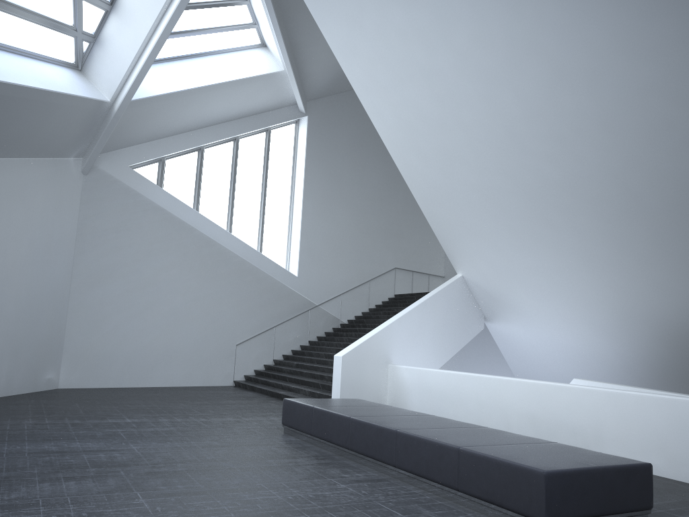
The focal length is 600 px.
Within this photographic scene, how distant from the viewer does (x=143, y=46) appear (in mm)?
13415

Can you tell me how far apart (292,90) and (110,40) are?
7.45 metres

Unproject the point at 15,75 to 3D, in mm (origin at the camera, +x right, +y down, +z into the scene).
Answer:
(-6159, -3436, 11181)

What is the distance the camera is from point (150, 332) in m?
16.9

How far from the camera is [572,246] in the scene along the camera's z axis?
12.1 metres

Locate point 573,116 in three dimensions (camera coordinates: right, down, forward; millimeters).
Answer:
(3586, -2228, 9340)

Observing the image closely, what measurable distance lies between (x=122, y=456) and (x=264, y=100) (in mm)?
14221

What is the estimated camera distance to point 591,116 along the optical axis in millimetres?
9066

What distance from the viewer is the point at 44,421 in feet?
32.3

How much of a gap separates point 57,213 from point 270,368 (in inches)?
313

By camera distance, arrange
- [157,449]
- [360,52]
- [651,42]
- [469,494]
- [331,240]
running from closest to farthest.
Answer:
[469,494] → [651,42] → [157,449] → [360,52] → [331,240]

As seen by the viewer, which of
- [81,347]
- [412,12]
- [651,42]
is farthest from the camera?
[81,347]

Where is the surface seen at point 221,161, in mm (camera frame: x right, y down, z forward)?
(-4055, -3193, 19598)

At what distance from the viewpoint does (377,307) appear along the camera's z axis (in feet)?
76.8

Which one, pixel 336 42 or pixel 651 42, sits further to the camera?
pixel 336 42

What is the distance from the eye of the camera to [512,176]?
11838mm

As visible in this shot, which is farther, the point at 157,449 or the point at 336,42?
the point at 336,42

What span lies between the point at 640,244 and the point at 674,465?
13.1 ft

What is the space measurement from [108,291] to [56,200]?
2.84m

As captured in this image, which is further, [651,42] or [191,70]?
[191,70]

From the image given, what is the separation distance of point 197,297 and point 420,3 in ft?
36.8

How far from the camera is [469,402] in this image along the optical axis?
38.3 ft

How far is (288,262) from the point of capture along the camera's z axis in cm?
2124
